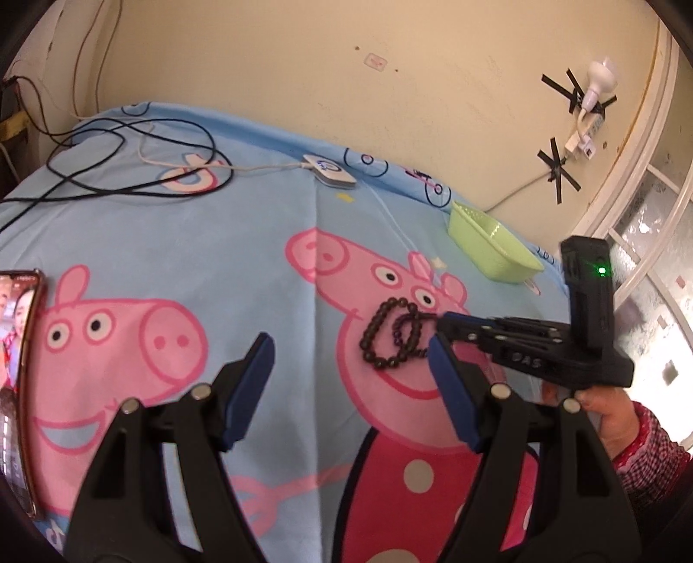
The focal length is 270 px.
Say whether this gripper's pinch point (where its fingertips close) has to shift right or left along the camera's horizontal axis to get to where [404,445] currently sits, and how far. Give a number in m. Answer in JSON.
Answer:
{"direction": "right", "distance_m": 0.034}

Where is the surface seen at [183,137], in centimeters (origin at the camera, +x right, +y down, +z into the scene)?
(-25.4, -21.1, 31.0)

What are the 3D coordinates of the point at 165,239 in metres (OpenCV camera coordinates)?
(-0.147, -0.029, 0.175)

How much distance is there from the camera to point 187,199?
22.1cm

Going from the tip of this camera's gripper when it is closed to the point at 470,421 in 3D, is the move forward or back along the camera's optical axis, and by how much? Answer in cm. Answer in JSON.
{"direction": "back", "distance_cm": 6.6}

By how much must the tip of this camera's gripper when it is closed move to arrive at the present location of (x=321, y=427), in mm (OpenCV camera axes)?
(-16, 50, 1)

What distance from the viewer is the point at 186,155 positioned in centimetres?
28.0

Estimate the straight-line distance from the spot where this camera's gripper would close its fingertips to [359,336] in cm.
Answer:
6.3

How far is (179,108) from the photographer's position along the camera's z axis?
0.32 m

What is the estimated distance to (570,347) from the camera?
0.437 feet

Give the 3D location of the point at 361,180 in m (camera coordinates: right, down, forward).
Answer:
(0.020, -0.163, 0.440)

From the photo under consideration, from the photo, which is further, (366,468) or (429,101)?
(429,101)

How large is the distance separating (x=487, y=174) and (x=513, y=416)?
1.875 feet

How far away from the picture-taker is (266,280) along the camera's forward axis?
0.634 feet

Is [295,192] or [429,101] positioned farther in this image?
[429,101]

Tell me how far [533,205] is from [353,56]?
55.1 cm

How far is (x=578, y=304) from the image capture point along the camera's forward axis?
137 millimetres

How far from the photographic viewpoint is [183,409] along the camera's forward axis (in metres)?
0.06

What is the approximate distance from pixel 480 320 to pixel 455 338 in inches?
1.06

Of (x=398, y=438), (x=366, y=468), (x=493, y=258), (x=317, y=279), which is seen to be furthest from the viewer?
(x=493, y=258)

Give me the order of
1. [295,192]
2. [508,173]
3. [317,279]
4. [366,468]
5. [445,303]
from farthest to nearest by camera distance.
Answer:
[508,173] → [295,192] → [445,303] → [317,279] → [366,468]

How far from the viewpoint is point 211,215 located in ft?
0.72

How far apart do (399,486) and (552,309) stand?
497 millimetres

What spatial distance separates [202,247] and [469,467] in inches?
10.27

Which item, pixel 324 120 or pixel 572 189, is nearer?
pixel 324 120

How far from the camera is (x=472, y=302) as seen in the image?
298 mm

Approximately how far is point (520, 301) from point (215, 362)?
1.414ft
